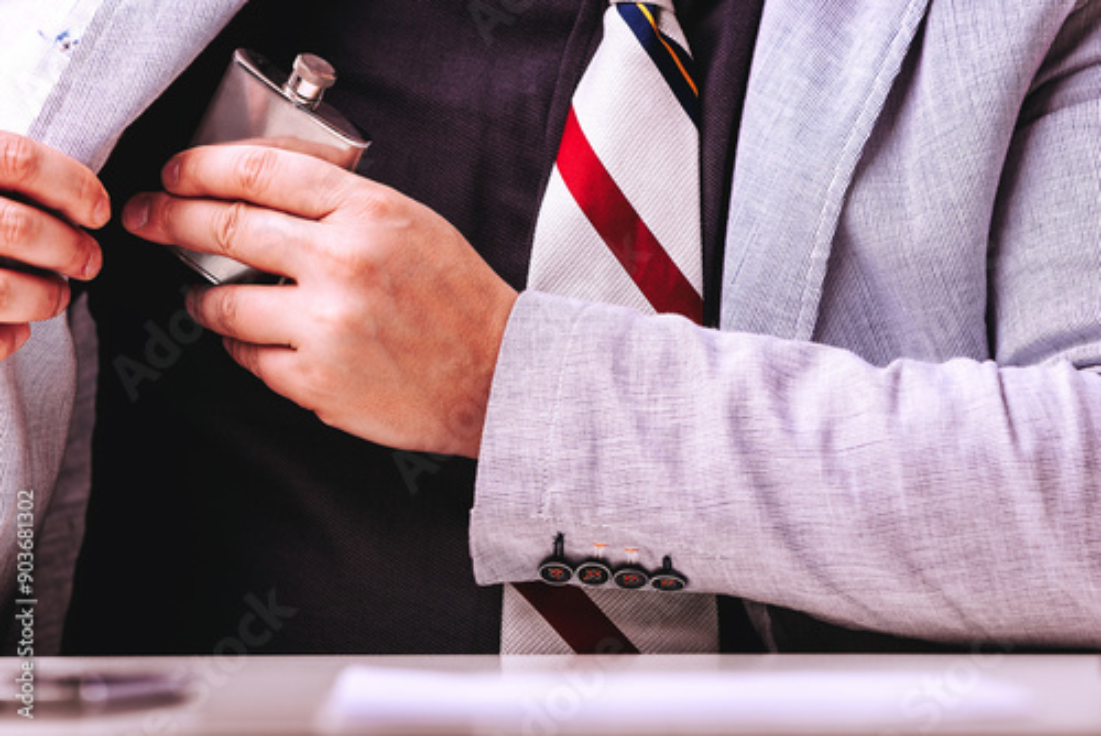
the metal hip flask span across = 6.6 cm
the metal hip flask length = 10.3 cm
